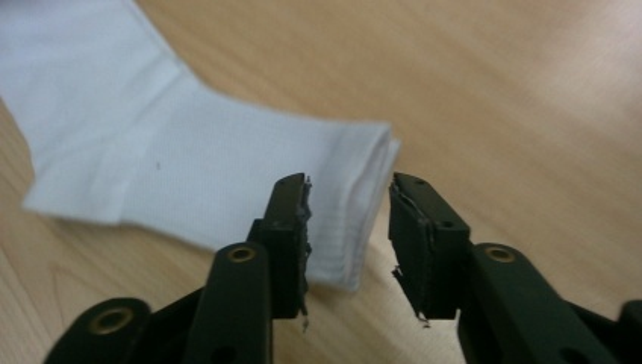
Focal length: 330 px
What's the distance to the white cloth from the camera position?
16.3 cm.
